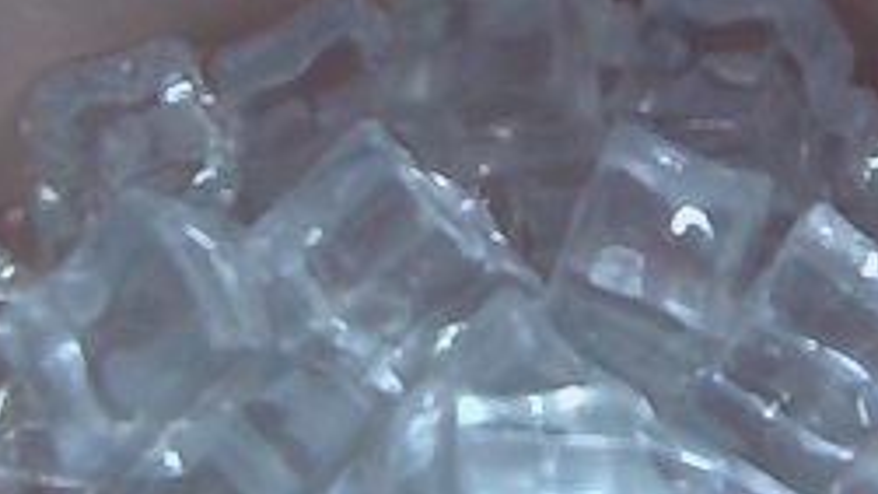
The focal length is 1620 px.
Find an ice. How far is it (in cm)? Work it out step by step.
Position in the image: (127, 120)
Edge pixels: (31, 171), (215, 112)
Span in pixels = √((215 - 31)² + (171 - 112)²) = 193 px
True span ≈ 2.2 cm
Distance = focal length × true span / span in pixels = 1620 × 2.2 / 193 = 18.5 cm
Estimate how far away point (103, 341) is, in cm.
18.5
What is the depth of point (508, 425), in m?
0.159
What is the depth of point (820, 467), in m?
0.191
